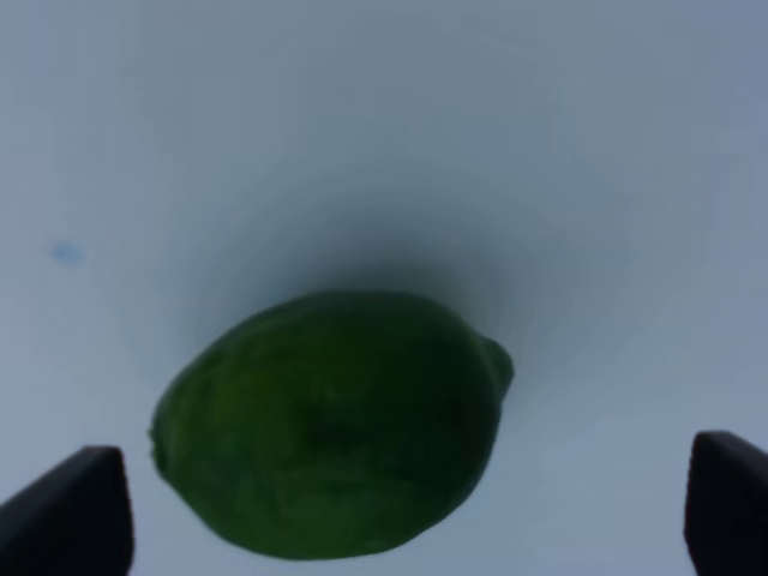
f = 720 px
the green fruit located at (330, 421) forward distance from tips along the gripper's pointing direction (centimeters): 3.8
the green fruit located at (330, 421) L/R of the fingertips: left
